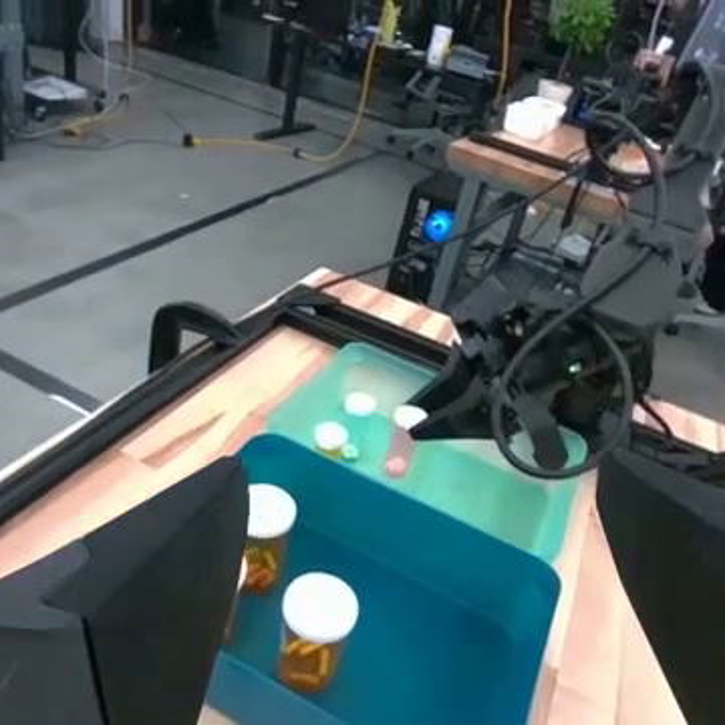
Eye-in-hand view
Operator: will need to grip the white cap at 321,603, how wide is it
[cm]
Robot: 4.6
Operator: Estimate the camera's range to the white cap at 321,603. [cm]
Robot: 39.9
